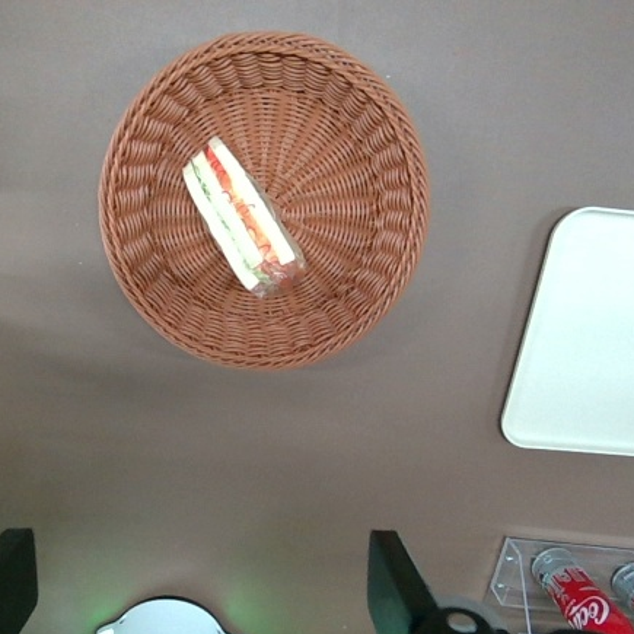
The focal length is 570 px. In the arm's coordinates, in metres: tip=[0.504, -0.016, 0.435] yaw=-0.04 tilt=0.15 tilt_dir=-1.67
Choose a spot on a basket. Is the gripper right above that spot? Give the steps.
Basket: pixel (311, 123)
Spot straight below the gripper: (237, 276)
Error right in the picture ~ 0.069 m
Error up in the picture ~ 0.142 m
Picture right, in the arm's axes = (cos(yaw), sin(yaw)) = (cos(-0.04), sin(-0.04)) = (0.999, -0.040)
Picture up, in the arm's axes = (-sin(yaw), cos(yaw)) = (0.040, 0.999)
Move = error right * picture right + error up * picture up = 0.069 * (0.999, -0.040) + 0.142 * (0.040, 0.999) = (0.075, 0.139) m
Goal = tip + move = (0.504, -0.016) + (0.075, 0.139) = (0.579, 0.123) m
Distance to move = sqrt(0.075**2 + 0.139**2) = 0.158 m
Lined up (within 0.02 m)? 0.158 >= 0.02, so no
